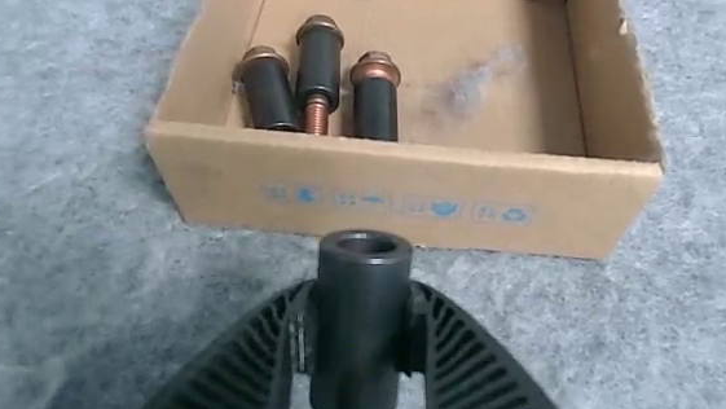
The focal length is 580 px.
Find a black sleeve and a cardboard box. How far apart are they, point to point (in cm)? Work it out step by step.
Black sleeve: pixel (357, 360), depth ≈ 11.6 cm
Cardboard box: pixel (390, 202), depth ≈ 18.5 cm
Gap in the image plane ≈ 3.0 cm
Depth gap = 18.5 - 11.6 = 6.9 cm
Distance = √(gap in the image plane² + depth gap²) = √(3.0² + 6.9²) = 7.5 cm
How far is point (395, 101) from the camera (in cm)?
23.2
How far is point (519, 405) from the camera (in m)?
0.090
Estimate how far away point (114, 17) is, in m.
0.273
